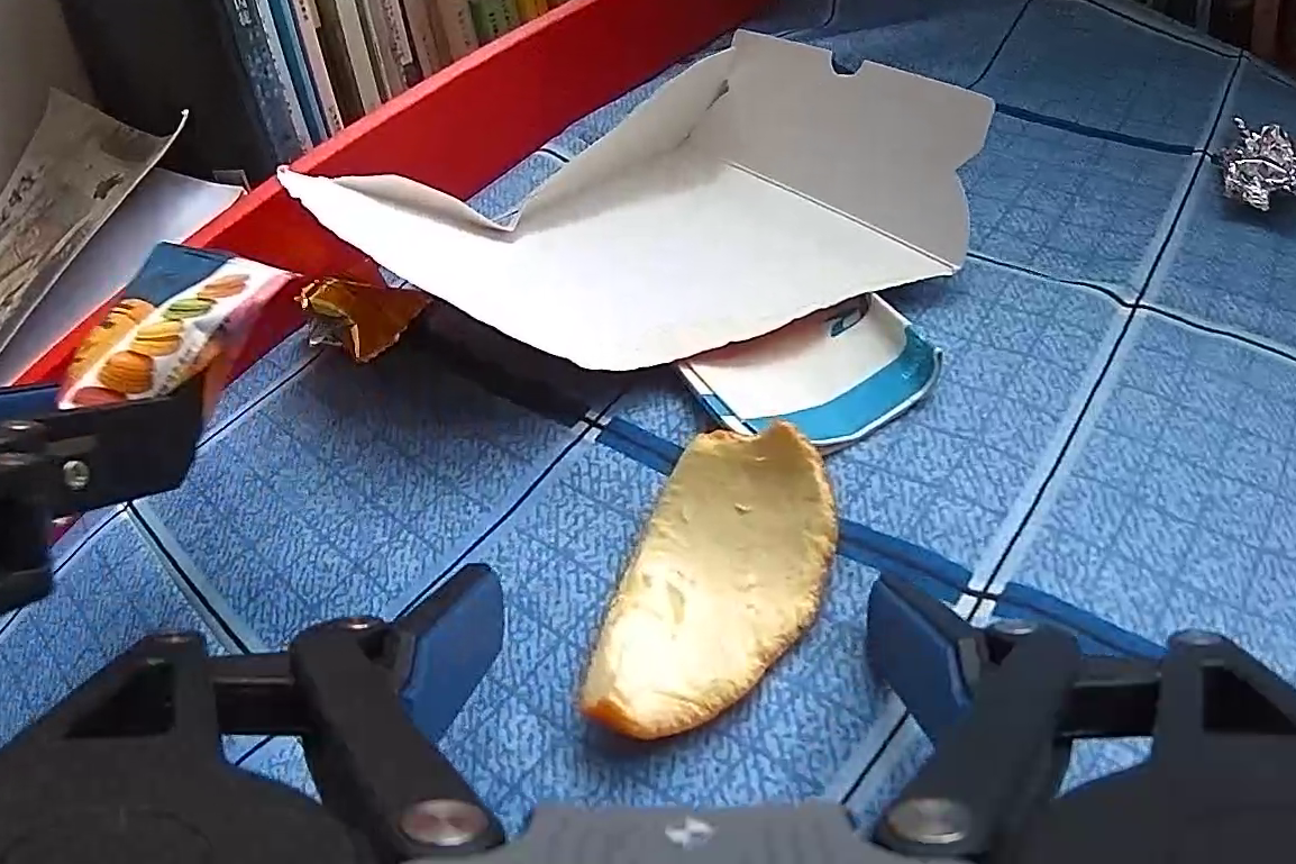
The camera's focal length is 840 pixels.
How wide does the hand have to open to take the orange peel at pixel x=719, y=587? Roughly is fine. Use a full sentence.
The estimated width of the orange peel at pixel x=719, y=587 is 4 cm.
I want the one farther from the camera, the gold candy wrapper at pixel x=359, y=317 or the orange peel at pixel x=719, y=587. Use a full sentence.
Of the pair the gold candy wrapper at pixel x=359, y=317 and the orange peel at pixel x=719, y=587, the one farther out is the gold candy wrapper.
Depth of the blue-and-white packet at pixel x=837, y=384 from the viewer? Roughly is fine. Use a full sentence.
Seen from the camera, the blue-and-white packet at pixel x=837, y=384 lies at a depth of 21 cm.
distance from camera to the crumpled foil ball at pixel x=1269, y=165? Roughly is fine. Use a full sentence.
Seen from the camera, the crumpled foil ball at pixel x=1269, y=165 lies at a depth of 24 cm.
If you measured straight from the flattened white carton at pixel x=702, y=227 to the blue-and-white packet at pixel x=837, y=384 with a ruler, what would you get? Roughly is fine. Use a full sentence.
A straight line from the flattened white carton at pixel x=702, y=227 to the blue-and-white packet at pixel x=837, y=384 would be 8 cm long.
